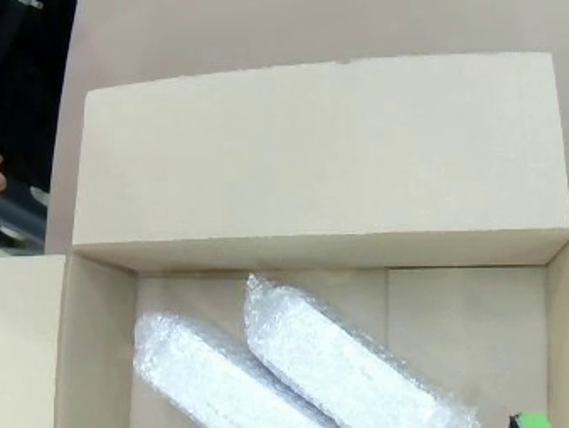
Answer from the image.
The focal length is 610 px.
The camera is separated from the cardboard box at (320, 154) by 0.396 m.
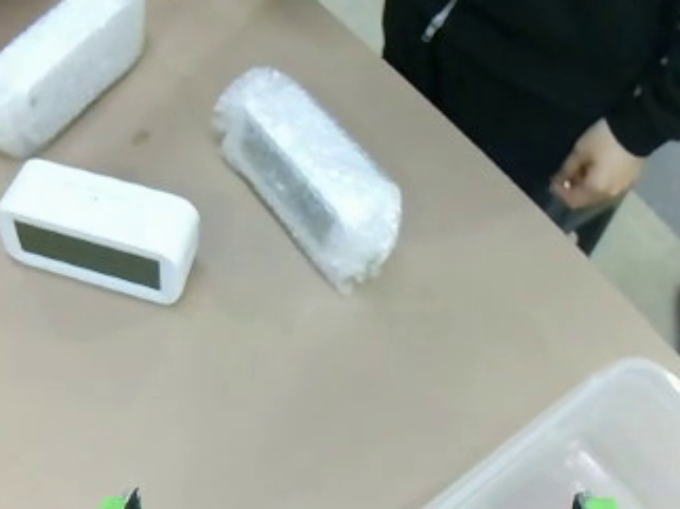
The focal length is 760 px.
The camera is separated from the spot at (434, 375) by 0.550 m.
